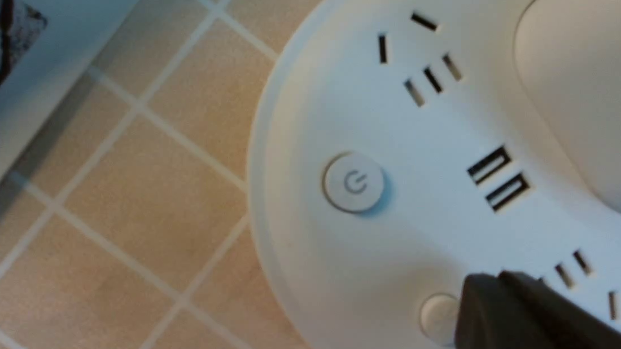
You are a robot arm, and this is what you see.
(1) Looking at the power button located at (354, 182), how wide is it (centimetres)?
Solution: 1.5 cm.
